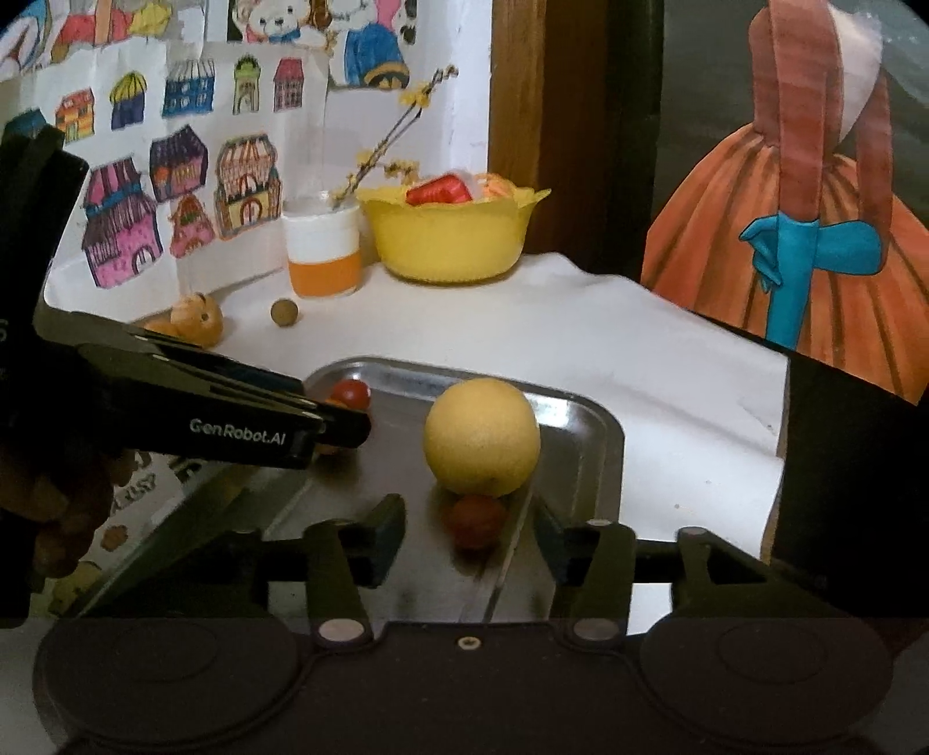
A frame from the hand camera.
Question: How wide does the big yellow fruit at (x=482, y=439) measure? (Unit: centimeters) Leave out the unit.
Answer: 5.4

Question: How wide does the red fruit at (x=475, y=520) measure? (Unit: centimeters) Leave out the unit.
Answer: 2.6

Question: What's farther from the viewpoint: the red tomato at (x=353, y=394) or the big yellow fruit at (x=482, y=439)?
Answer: red tomato

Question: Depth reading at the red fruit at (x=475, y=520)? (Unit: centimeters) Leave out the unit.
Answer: 17.7

